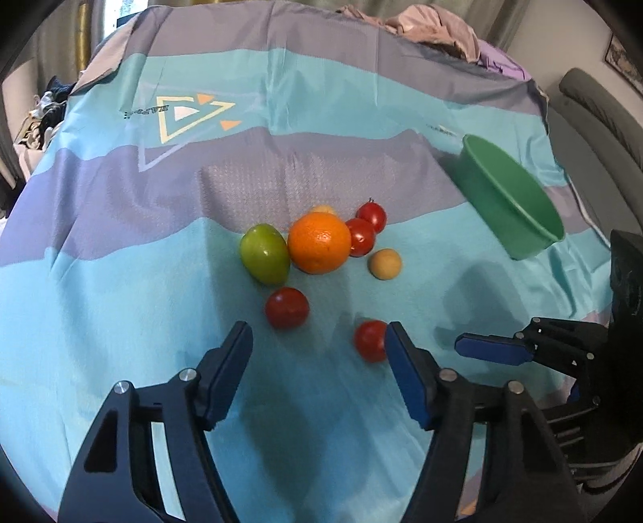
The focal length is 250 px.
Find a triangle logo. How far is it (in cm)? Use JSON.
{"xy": [188, 117], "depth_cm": 27.1}
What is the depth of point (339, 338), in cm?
16.2
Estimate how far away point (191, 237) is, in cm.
15.1
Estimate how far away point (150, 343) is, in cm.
11.7
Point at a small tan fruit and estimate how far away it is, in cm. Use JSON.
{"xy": [385, 264], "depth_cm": 18.7}
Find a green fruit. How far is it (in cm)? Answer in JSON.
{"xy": [265, 253], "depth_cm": 15.6}
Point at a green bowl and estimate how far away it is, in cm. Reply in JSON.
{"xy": [510, 200], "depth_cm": 19.9}
